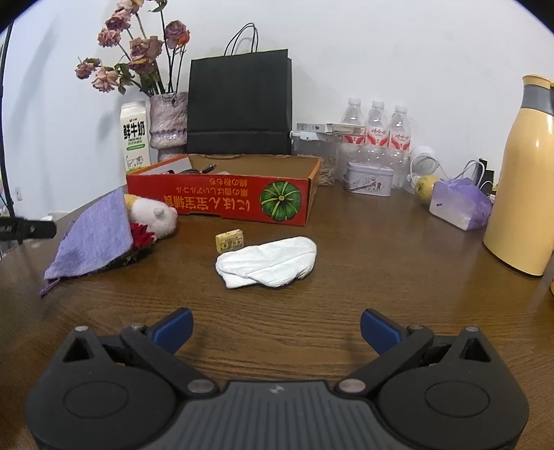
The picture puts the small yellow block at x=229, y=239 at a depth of 29.0cm.
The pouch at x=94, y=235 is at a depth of 25.9cm.
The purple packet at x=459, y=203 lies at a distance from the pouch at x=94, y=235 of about 58.0cm.
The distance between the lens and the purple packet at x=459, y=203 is 38.4cm.
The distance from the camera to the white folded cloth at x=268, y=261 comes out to 26.0cm.
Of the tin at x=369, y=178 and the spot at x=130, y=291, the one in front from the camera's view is the spot at x=130, y=291.
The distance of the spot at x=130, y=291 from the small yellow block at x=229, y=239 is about 12.5cm.
